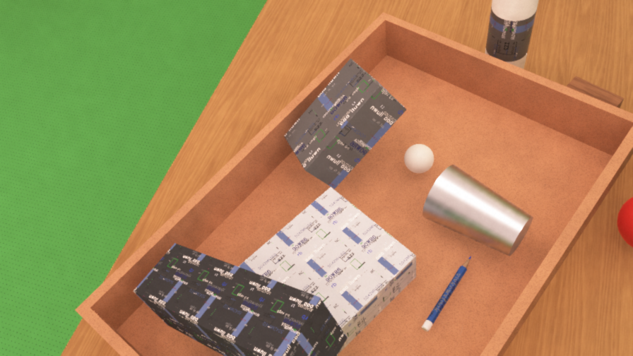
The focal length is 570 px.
Operator: Estimate, in the real 3D scene, the distance from the box at (338, 261) to the ball at (419, 158). (Unit: inches) Round it.
Robot: 8
Operator: How much distance lies between the spot at (601, 188) and the spot at (395, 95), point to point in inches? Round it.
Robot: 13
Operator: Find the distance between the spot at (106, 298) and the spot at (167, 263). (Unit: inches) Round it.
Robot: 4
Operator: Based on this photo, what's the distance between the spot at (410, 49) and the spot at (129, 316) in inches? Round it.
Robot: 22
Operator: Range to the spot at (167, 263) in inches? Round it.
Robot: 26
Operator: how far away is the spot at (163, 4) from the camera in this shot
(Unit: inches) Round it.
Robot: 96
Operator: Which sits in front relative to the camera, the ball at (419, 158) or the spot at (410, 49)?
Robot: ball at (419, 158)
